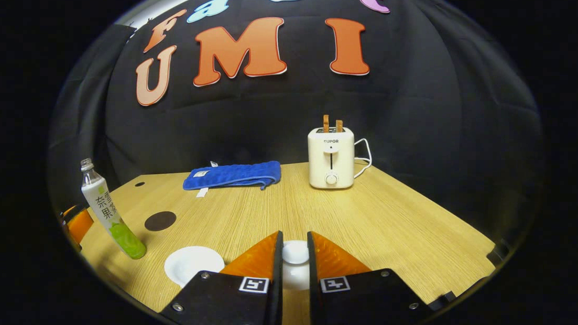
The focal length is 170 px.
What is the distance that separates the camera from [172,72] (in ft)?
1.55

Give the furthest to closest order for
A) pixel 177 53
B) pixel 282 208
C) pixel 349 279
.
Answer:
pixel 177 53, pixel 282 208, pixel 349 279

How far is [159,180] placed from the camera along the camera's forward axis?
59.7 cm

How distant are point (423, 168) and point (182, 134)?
1.02 meters

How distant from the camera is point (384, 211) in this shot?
29.3 centimetres

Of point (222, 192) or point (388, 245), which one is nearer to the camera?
point (388, 245)

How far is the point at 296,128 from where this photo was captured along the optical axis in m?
0.62

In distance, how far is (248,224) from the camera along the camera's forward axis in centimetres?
31.0

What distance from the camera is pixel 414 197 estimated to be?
312mm

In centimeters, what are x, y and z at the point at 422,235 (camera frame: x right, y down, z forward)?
(22.6, 14.2, 19.1)

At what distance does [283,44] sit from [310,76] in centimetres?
17.8

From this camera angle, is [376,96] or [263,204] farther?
[376,96]

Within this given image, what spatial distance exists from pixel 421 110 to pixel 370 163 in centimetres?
33.4

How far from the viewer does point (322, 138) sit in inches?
15.86

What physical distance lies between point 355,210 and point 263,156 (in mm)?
446

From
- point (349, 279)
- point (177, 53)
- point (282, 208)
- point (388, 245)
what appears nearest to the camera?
point (349, 279)

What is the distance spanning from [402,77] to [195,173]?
0.97 meters

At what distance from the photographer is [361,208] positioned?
323 mm

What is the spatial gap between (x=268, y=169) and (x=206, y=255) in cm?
43.0

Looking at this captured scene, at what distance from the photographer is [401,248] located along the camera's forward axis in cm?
18.1

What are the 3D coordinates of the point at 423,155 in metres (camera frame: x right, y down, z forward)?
(0.539, -0.030, 0.516)

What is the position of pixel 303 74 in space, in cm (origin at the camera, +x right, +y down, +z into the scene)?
(5.0, -35.8, 52.7)

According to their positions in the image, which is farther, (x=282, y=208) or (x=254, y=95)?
(x=254, y=95)
